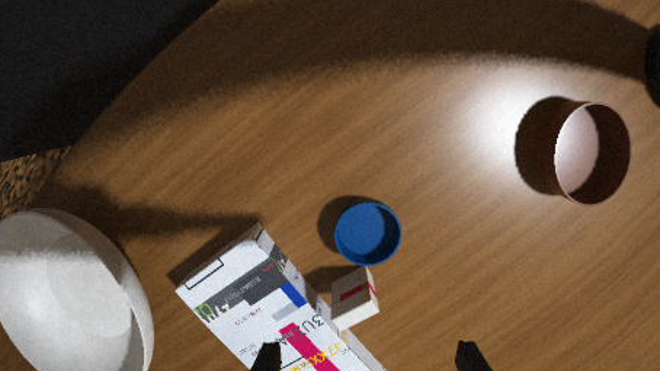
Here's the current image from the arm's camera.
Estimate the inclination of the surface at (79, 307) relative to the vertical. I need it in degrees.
90 degrees

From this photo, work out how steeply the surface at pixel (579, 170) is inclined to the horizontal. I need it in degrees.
0 degrees

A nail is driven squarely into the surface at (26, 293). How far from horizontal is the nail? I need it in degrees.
41 degrees

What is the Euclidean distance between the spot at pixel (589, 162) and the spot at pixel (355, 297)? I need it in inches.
9 inches

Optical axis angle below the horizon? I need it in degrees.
77 degrees

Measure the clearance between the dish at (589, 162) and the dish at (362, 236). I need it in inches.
5 inches

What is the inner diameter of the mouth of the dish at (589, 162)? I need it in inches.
3 inches

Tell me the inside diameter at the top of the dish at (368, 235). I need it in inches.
2 inches

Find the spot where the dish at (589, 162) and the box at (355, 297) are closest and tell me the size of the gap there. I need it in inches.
7 inches

